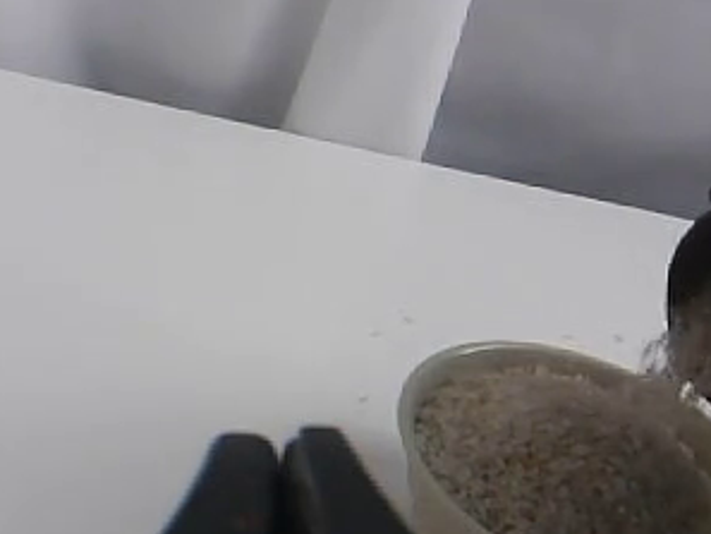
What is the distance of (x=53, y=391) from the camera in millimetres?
429

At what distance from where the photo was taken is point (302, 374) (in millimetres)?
481

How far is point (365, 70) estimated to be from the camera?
2.210ft

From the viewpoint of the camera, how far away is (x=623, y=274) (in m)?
0.645

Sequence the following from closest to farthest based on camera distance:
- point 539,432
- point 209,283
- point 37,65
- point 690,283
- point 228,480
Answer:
point 228,480
point 690,283
point 539,432
point 209,283
point 37,65

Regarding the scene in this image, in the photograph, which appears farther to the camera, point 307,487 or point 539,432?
point 539,432

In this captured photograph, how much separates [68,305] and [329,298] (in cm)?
12.2

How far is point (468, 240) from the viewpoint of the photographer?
2.062ft

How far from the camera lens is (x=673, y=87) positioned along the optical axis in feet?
2.404

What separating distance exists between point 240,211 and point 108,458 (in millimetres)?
207

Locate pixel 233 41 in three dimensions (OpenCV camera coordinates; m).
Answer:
(-0.072, -0.132, 0.687)

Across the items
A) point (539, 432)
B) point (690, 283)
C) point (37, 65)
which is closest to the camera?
point (690, 283)

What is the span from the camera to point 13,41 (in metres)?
0.675

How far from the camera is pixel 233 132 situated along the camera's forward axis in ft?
2.192

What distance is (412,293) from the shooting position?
566 millimetres

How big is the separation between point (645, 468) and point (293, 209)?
9.99 inches

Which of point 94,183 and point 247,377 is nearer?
point 247,377

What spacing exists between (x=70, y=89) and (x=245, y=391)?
278 mm

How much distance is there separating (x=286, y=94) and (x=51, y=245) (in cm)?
23.0

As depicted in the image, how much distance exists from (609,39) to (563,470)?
0.377 metres

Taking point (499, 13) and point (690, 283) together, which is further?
point (499, 13)

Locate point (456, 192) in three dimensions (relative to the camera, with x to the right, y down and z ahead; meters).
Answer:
(0.057, -0.043, 0.679)

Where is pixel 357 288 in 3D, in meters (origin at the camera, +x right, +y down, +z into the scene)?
(0.001, 0.010, 0.555)
